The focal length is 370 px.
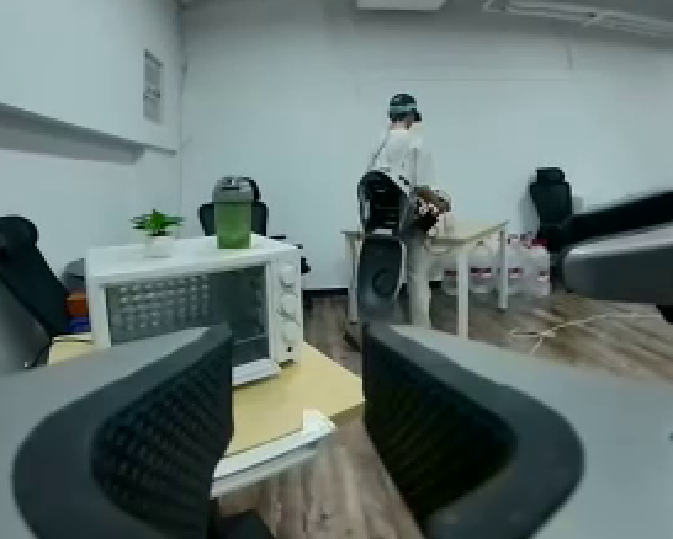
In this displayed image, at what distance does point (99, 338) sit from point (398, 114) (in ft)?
7.158

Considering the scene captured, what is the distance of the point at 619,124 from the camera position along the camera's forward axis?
12.564 ft

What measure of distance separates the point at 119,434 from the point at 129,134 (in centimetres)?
275.5

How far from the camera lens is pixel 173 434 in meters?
0.095

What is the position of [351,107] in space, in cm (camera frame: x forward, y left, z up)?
(345.7, -17.2, 160.7)

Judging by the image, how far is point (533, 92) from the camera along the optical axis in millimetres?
3625

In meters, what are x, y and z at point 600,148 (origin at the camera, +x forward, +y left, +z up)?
(3.856, -3.209, 1.222)

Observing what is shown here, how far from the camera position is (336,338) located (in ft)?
9.648

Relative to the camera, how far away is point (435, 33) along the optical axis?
336.4 cm

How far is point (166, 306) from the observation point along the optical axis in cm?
90.7

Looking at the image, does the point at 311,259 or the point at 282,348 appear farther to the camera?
the point at 311,259

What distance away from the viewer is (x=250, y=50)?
321.4 centimetres

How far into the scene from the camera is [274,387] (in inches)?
30.64

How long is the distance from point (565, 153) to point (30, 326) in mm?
4947

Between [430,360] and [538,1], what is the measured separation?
15.045 feet

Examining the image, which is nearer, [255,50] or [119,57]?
[119,57]

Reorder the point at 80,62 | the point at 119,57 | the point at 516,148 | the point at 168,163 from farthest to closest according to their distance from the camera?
the point at 516,148 > the point at 168,163 > the point at 119,57 > the point at 80,62

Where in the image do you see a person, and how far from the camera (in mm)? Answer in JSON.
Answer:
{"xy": [400, 168], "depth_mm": 2119}
